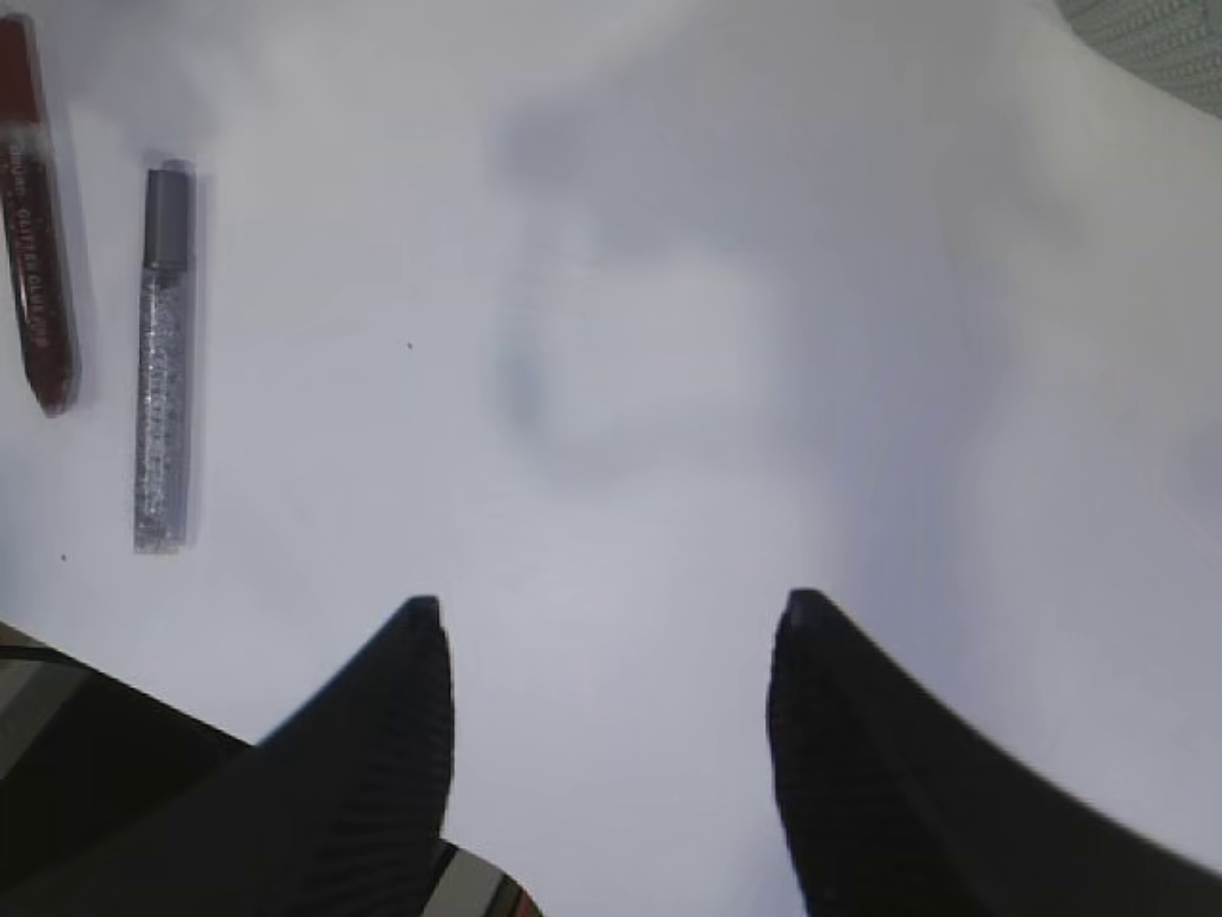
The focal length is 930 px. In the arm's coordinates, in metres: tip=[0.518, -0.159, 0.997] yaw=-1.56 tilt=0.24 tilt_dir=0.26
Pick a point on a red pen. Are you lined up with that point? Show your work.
Red pen: pixel (27, 190)
Going straight down, the gripper lands at: (629, 379)
Gap right in the image: about -0.196 m
Gap up in the image: about 0.063 m
Image right, in the arm's axes = (cos(yaw), sin(yaw)) = (cos(-1.56), sin(-1.56)) = (0.011, -1.000)
Image up, in the arm's axes = (-sin(yaw), cos(yaw)) = (1.000, 0.011)
Move = gap right * image right + gap up * image up = -0.196 * (0.011, -1.000) + 0.063 * (1.000, 0.011) = (0.061, 0.197) m
New position = tip + move = (0.518, -0.159) + (0.061, 0.197) = (0.579, 0.038) m
Distance to move = sqrt(0.061^2 + 0.197^2) = 0.206 m
Lined up (within 0.02 m)? 0.206 >= 0.02, so no
